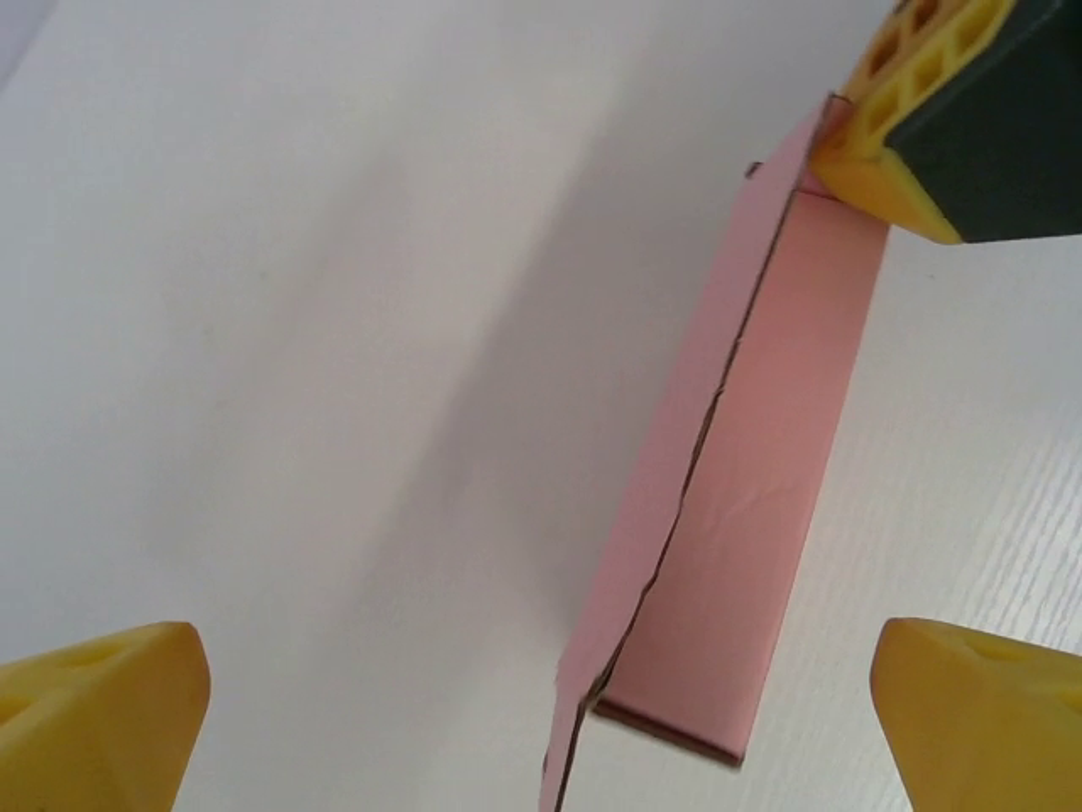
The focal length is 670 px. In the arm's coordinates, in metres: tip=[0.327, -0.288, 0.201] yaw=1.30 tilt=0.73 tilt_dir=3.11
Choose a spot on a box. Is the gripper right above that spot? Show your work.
Box: at (761, 510)
Spot straight below the gripper: (612, 618)
Offset right in the picture ~ 0.039 m
Offset up in the picture ~ 0.027 m
Picture right, in the arm's axes = (cos(yaw), sin(yaw)) = (cos(1.30), sin(1.30)) = (0.267, 0.964)
Picture up, in the arm's axes = (-sin(yaw), cos(yaw)) = (-0.964, 0.267)
Move = offset right * picture right + offset up * picture up = 0.039 * (0.267, 0.964) + 0.027 * (-0.964, 0.267) = (-0.016, 0.045) m
Target = tip + move = (0.327, -0.288) + (-0.016, 0.045) = (0.311, -0.243) m
Length of the move = sqrt((-0.016)**2 + 0.045**2) = 0.048 m
Lined up (within 0.02 m)? 0.048 >= 0.02, so no
